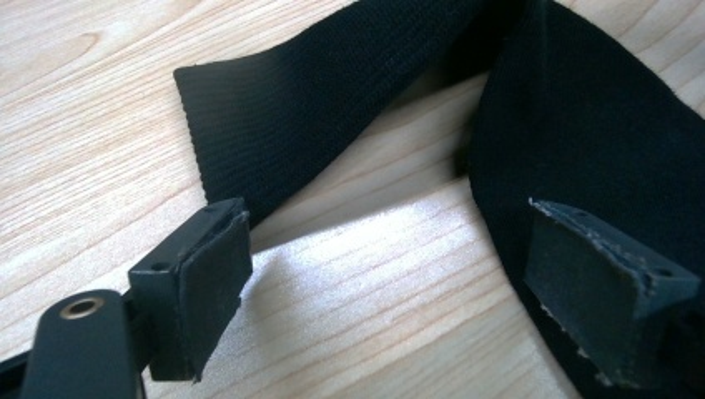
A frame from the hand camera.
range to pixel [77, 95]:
14 cm.
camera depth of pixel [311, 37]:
11 cm.
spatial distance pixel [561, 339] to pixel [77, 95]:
19 cm.
